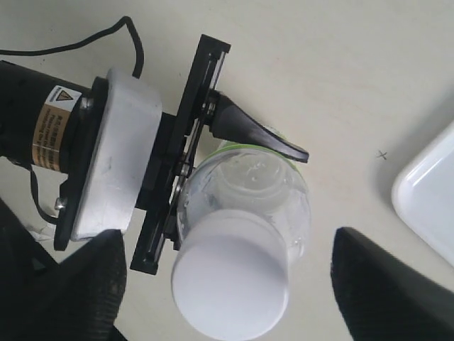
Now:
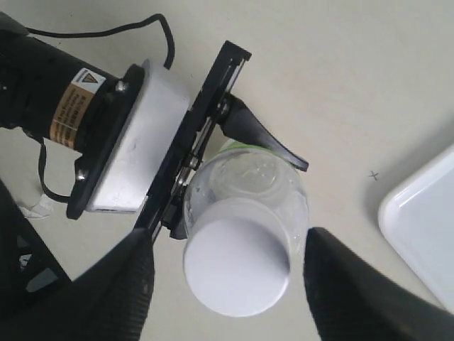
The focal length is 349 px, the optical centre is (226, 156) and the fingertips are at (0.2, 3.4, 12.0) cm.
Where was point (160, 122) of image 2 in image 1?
[133, 136]
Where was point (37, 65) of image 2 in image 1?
[9, 90]
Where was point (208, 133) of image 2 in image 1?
[196, 137]
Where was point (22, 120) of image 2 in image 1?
[3, 149]
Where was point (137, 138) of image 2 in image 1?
[110, 157]
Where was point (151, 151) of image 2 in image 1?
[129, 168]
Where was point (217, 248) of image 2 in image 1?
[206, 270]
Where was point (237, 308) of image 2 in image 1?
[236, 332]
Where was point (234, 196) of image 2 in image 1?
[225, 207]
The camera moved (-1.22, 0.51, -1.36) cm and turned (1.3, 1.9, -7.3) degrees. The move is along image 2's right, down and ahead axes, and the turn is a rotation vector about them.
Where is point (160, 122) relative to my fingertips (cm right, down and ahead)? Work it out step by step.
Match in image 1: (133, 136)
Lens distortion: small
Corrected for the turn = (133, 136) rotated by (-1.3, -1.9, 7.3) degrees = (123, 131)
Disparity in x = 123 - 160 = -37 px
Pixels from centre = 123 - 226 = -103 px
Depth = (focal length × move right - pixels from centre × move ahead) / disparity = (349 × (-1.22) - (-103) × (-1.36)) / (-37) = (-425.78 - 140.08) / (-37) = -565.86 / (-37) = 15.3 cm
Right of the camera = (x - centre x) × depth / focal length = (160 - 226) × 15.3 / 349 = -2.9 cm
Down from the camera = (y - centre y) × depth / focal length = (122 - 156) × 15.3 / 349 = -1.5 cm
From the fingertips = (right, down, depth) - fingertips = (-2.9, -1.5, 15.3) - (0.2, 3.4, 12.0) = (-3.1, -4.9, 3.3) cm
Between the fingers? no
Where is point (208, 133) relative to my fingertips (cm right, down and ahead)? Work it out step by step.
Match in image 1: (196, 137)
Lens distortion: small
Corrected for the turn = (196, 137) rotated by (-1.3, -1.9, 7.3) degrees = (187, 140)
Disparity in x = 187 - 208 = -21 px
Pixels from centre = 187 - 226 = -39 px
Depth = (focal length × move right - pixels from centre × move ahead) / disparity = (349 × (-1.22) - (-39) × (-1.36)) / (-21) = (-425.78 - 53.04) / (-21) = -478.82 / (-21) = 22.8 cm
Right of the camera = (x - centre x) × depth / focal length = (208 - 226) × 22.8 / 349 = -1.2 cm
Down from the camera = (y - centre y) × depth / focal length = (133 - 156) × 22.8 / 349 = -1.5 cm
From the fingertips = (right, down, depth) - fingertips = (-1.2, -1.5, 22.8) - (0.2, 3.4, 12.0) = (-1.4, -4.9, 10.8) cm
Between the fingers? no
